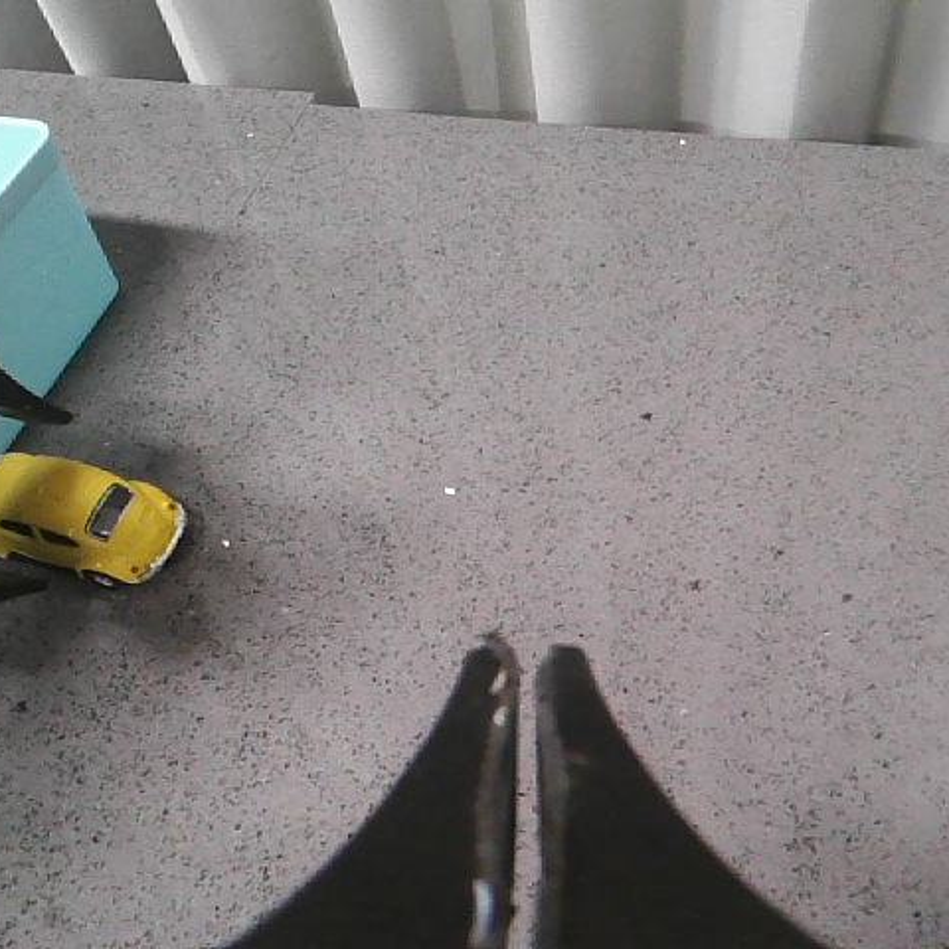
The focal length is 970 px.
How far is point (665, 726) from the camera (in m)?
0.37
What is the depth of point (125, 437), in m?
0.49
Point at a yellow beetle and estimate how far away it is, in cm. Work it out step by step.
Pixel: (46, 509)
Edges: (64, 566), (92, 467)
Span in the image = √((92 - 64)² + (566 - 467)²) = 103 px
Physical span ≈ 4.5 cm
Depth = focal length × physical span / span in the image = 970 × 4.5 / 103 = 42.4 cm
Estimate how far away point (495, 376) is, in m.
0.49
